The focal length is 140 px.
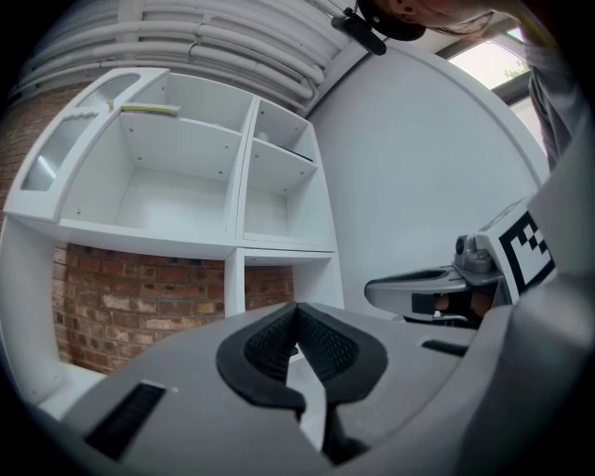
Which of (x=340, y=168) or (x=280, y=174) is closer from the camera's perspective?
(x=280, y=174)

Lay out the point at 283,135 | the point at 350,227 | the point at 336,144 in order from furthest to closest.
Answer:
the point at 336,144 → the point at 350,227 → the point at 283,135

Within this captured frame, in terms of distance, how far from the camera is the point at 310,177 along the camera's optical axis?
21.46 inches

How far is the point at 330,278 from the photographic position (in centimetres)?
42.1

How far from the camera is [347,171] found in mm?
816

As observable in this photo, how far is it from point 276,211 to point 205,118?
56.5 cm

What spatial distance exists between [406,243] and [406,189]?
0.819ft

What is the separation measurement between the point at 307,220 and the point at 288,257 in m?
0.199

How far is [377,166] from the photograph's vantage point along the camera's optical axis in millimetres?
652

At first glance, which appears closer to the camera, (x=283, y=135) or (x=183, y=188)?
(x=183, y=188)

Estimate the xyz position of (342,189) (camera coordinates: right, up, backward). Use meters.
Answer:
(0.290, 0.303, -0.837)

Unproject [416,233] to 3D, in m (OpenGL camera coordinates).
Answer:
(0.510, 0.014, -0.496)

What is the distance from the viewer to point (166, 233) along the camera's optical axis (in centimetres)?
21.7

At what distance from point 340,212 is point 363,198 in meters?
0.162

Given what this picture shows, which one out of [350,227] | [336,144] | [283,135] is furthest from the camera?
[336,144]

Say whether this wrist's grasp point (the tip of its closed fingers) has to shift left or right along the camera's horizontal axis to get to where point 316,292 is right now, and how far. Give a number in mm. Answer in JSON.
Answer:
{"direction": "right", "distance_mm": 60}

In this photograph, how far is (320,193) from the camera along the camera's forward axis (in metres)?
0.491

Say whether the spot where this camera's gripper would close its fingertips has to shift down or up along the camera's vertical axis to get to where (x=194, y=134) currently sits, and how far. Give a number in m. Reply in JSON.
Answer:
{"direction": "up", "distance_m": 0.350}

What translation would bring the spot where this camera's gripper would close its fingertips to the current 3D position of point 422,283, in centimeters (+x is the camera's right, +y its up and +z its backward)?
(8.8, 1.8, 2.6)

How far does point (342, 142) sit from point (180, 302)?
126.9cm

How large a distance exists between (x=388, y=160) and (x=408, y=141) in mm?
146

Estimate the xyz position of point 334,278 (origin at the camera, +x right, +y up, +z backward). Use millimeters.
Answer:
(115, -126, -411)

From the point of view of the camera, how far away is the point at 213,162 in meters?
0.411

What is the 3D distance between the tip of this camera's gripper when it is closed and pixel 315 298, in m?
0.384

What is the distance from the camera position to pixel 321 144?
1.032 metres

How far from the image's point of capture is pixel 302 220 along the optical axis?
0.553m

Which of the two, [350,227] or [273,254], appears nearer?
[273,254]
